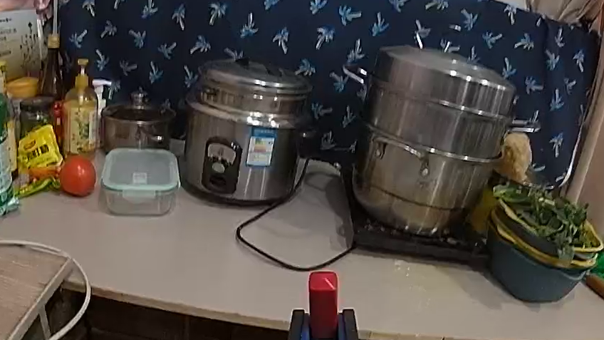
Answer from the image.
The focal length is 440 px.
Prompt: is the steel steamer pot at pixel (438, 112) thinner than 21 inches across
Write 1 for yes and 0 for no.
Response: 1

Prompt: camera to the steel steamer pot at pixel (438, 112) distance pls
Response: 709 millimetres

